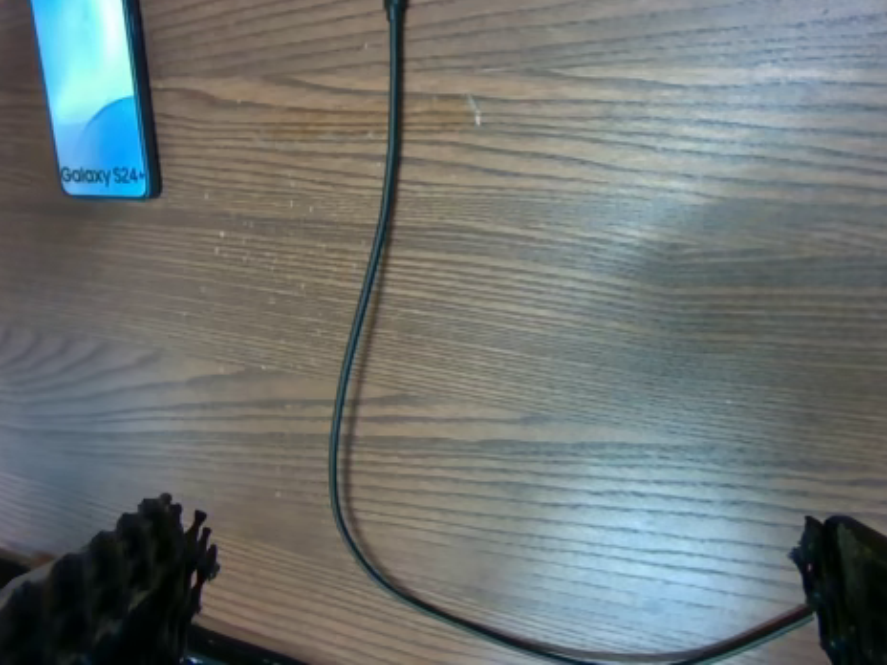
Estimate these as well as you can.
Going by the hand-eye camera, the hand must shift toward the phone up.
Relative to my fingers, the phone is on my left.
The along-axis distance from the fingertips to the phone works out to 306 mm.
